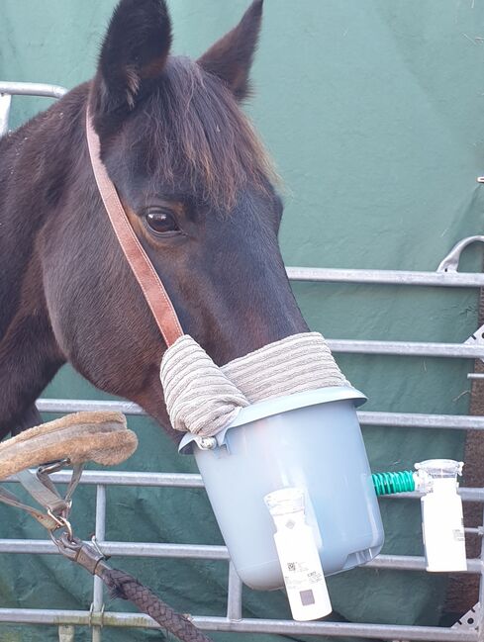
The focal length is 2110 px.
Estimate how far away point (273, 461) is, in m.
2.88
